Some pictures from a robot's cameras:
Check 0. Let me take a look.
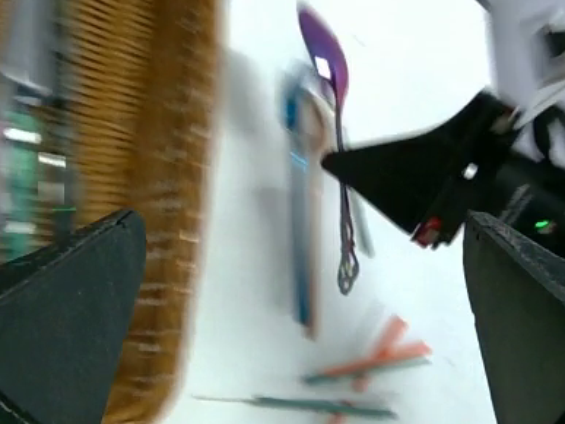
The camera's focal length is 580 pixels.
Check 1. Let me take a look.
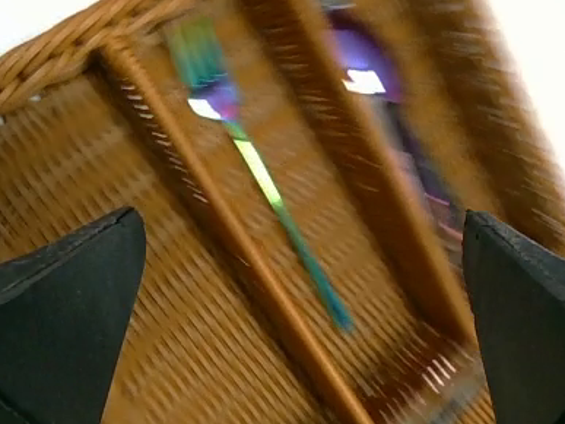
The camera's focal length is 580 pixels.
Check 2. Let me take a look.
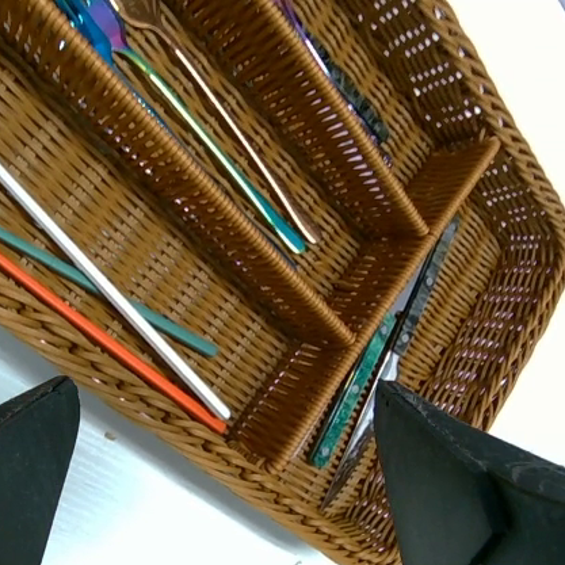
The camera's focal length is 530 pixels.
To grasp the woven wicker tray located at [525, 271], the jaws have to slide right.
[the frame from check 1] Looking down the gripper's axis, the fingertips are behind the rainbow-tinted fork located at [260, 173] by 4.9 inches.
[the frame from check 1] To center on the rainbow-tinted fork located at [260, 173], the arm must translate left.
